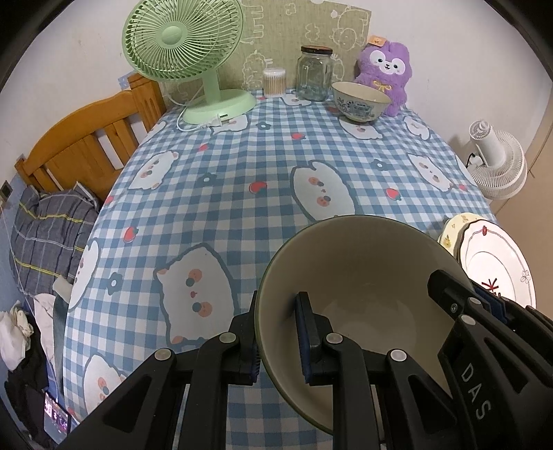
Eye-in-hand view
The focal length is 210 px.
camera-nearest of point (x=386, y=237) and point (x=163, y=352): point (x=163, y=352)
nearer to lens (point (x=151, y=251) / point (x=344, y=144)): point (x=151, y=251)
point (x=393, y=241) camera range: 5.1 inches
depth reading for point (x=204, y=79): 13.0 inches
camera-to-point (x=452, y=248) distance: 6.5 inches
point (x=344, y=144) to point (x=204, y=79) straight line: 12.7 inches
